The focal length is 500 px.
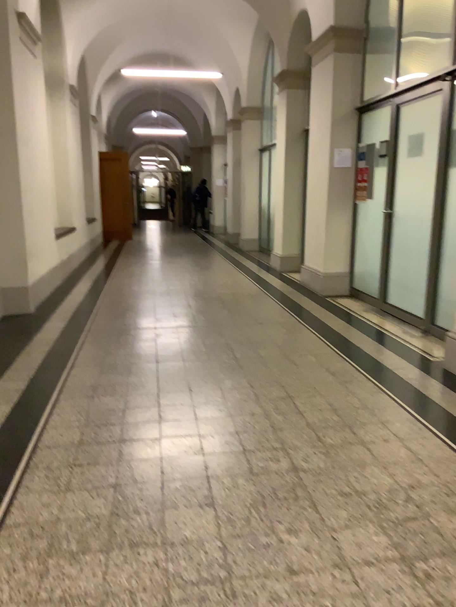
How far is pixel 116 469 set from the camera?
89.5 inches

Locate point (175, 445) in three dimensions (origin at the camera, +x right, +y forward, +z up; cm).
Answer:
(-25, 250, -74)

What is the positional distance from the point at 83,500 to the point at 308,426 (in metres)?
1.22

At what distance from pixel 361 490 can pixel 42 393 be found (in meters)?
2.02

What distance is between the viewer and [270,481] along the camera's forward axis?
2.19 metres

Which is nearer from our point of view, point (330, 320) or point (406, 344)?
point (406, 344)

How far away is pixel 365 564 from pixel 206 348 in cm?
250

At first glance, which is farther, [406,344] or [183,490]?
[406,344]

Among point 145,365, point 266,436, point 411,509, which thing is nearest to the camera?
point 411,509

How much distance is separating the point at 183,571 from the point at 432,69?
13.8 ft

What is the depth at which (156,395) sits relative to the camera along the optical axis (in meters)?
3.12

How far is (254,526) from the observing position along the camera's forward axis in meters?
1.89

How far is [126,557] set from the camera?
1724 mm

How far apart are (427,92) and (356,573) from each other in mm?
4080

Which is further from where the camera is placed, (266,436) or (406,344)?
(406,344)

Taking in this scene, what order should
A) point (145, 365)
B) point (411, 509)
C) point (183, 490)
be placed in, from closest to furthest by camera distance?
point (411, 509) < point (183, 490) < point (145, 365)

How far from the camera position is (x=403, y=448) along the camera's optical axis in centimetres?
247

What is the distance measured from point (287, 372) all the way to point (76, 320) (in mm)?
2347

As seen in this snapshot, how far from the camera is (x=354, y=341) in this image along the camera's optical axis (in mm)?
4250

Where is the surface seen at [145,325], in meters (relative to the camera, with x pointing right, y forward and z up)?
(-0.77, 4.72, -0.26)

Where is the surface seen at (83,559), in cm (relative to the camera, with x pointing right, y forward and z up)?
(-49, 171, -89)

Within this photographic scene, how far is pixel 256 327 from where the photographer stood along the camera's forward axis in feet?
15.4

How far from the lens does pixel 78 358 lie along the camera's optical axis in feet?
12.6
